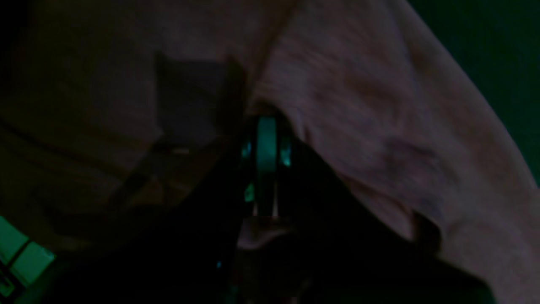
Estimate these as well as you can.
1. How far is the point at (21,132) to the point at (100,40)? Use millimeters. Just the number.
65
2. The point at (30,28) is how far from the point at (140,35)? Use millimeters. Just the number.
54
3. How far away from the viewer does the point at (139,99) sit? Use millimeters. Just the number.
117
4. What is the distance between the point at (48,73) and the point at (6,159), measured point to point? Use millimeters. Just the number.
50
5. distance camera the point at (30,28)
Use millimeters. Just the number.
110
6. Find the depth of the point at (140,35). Use millimeters. Just the number.
111
